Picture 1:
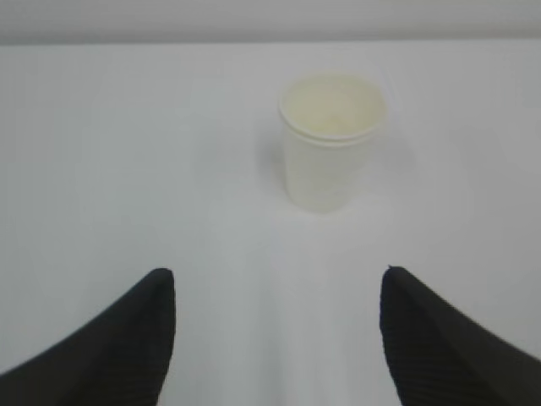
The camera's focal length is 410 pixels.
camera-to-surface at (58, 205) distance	33.0 centimeters
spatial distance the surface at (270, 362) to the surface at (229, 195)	13.6 centimeters
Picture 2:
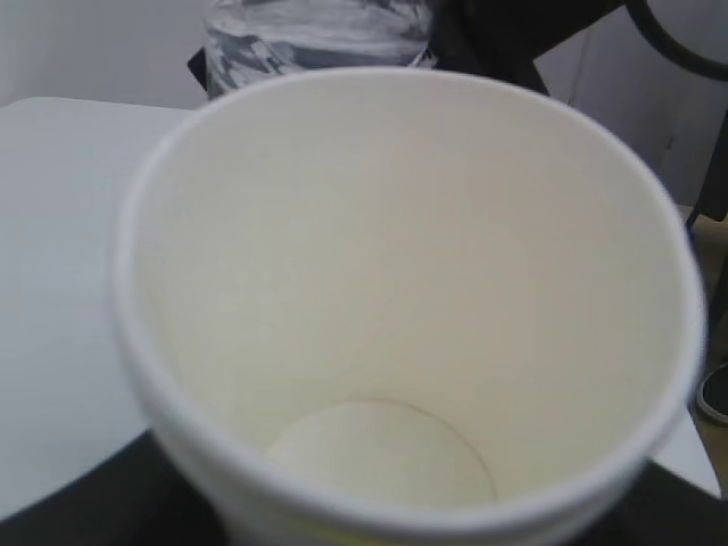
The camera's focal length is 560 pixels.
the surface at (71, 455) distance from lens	25.0 centimeters
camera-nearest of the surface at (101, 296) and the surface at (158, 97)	the surface at (101, 296)
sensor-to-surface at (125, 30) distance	64.7 centimeters
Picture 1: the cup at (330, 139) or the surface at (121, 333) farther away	the cup at (330, 139)
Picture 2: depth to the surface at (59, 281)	35.2 centimeters
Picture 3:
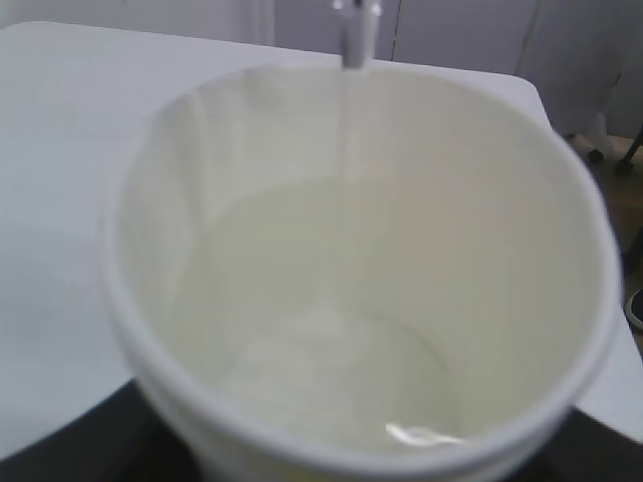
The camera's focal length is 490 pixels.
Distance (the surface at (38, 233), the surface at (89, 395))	12.8 centimeters
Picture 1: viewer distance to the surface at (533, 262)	30.3 centimeters
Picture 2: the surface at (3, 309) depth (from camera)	32.7 centimeters
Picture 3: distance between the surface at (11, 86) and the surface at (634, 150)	162.4 centimeters
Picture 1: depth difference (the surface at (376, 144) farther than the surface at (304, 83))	8.6 centimeters
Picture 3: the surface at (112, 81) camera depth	47.1 centimeters
